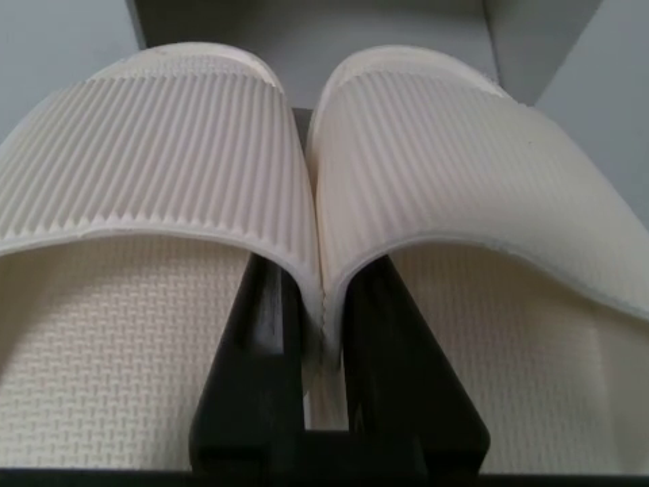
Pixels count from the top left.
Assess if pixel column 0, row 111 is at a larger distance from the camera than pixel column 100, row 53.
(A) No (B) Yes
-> B
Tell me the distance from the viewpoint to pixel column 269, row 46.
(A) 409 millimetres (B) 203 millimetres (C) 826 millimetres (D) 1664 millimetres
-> A
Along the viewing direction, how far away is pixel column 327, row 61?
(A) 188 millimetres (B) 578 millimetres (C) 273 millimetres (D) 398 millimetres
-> D
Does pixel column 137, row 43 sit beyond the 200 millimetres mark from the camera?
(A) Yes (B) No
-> A
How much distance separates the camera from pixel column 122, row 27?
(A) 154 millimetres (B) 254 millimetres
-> B
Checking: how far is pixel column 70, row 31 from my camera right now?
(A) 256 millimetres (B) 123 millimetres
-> A
